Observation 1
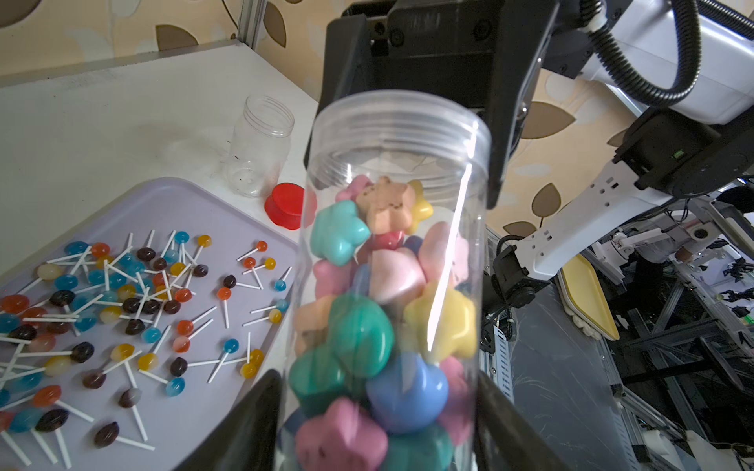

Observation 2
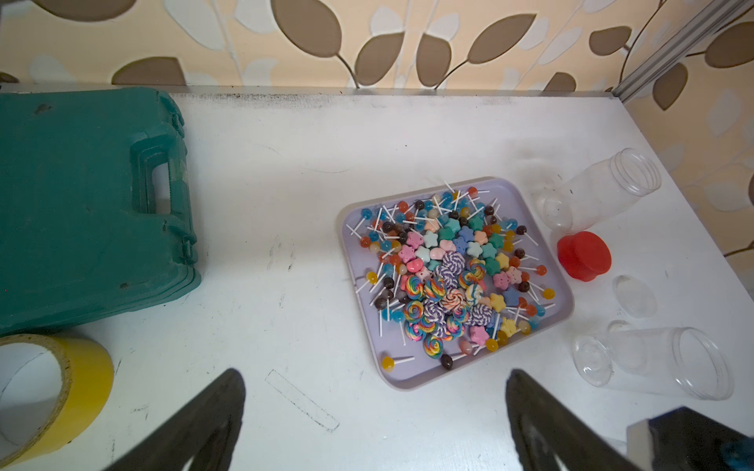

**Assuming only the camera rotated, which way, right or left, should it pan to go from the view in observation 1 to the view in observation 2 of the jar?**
left

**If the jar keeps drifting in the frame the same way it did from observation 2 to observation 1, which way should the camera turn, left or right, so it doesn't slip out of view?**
left

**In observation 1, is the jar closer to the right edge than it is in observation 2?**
no

